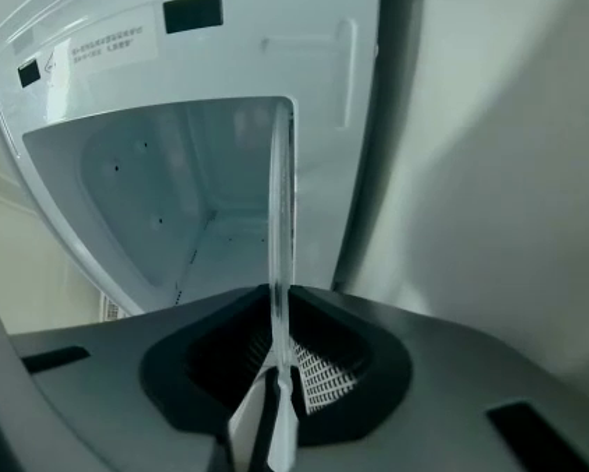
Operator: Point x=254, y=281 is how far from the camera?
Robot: 34.4 cm
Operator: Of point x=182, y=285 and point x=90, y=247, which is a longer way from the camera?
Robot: point x=182, y=285
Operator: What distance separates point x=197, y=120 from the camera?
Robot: 28.9 cm
